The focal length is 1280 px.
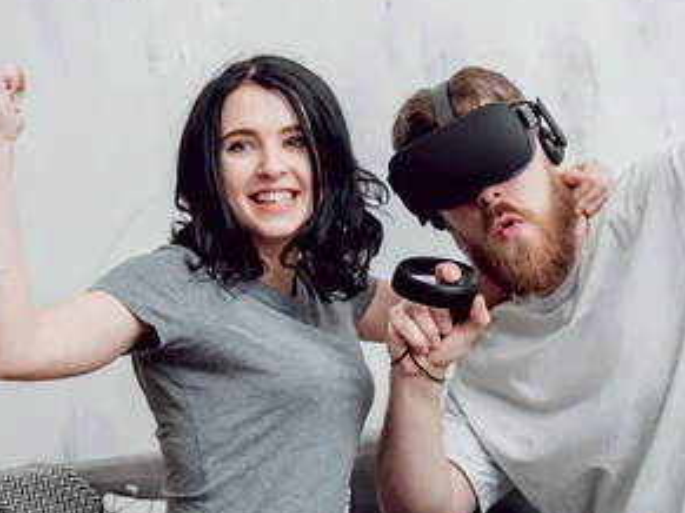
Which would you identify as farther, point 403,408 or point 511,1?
point 511,1

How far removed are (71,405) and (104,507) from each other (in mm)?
375

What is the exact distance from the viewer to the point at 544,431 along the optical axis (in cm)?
171

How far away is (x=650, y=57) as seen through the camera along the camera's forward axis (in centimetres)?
242

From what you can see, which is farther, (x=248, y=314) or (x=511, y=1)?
(x=511, y=1)

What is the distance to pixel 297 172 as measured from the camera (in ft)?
5.15

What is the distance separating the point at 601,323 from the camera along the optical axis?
5.44ft

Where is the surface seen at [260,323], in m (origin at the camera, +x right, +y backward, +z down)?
(-0.10, -1.51, 0.08)

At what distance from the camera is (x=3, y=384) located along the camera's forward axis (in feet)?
8.17

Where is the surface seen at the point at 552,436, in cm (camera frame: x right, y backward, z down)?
(28, -170, 24)

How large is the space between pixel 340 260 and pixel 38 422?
110 centimetres

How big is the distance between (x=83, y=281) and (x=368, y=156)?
60 centimetres

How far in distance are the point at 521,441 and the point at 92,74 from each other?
1178mm

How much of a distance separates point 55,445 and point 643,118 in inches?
51.0

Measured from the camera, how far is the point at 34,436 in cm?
250

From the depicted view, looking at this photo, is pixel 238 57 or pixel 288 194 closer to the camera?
pixel 288 194

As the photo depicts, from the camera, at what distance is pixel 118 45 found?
2.45 metres

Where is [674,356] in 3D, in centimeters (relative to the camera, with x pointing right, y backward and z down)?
(42, -162, 13)

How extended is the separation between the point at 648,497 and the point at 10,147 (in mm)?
875

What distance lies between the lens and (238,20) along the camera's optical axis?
2.43 m

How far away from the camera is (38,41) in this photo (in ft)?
8.06
